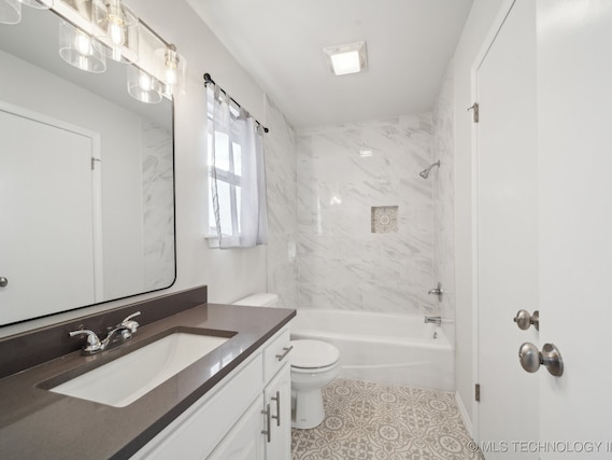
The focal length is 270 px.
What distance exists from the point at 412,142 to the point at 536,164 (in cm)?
216

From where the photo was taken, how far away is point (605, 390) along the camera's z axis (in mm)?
389

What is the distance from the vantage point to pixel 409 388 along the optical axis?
82.1 inches

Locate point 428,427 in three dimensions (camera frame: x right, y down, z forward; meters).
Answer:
(0.78, 1.25, 1.66)

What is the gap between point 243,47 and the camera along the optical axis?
6.14 feet

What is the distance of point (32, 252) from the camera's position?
0.85m

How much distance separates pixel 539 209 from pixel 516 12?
912 mm

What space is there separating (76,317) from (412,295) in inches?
108

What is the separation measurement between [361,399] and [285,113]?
275cm

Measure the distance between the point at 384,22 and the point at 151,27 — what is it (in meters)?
1.28

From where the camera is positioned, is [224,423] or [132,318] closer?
[224,423]

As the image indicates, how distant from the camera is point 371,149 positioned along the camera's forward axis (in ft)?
9.87

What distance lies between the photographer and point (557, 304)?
0.52 m

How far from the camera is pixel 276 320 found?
1.18 meters

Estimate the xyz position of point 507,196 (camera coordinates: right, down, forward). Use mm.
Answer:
(843, -140, 1072)

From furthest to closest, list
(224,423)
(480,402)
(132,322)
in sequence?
(480,402)
(132,322)
(224,423)

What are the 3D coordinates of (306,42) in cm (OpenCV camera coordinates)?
(1, -126, 179)

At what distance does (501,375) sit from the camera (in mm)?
1132

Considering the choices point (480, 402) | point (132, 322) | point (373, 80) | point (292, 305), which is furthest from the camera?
point (292, 305)

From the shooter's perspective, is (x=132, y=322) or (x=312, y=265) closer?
(x=132, y=322)

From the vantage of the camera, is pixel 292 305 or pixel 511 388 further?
pixel 292 305

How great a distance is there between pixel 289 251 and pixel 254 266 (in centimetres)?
86

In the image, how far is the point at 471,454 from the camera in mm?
1423
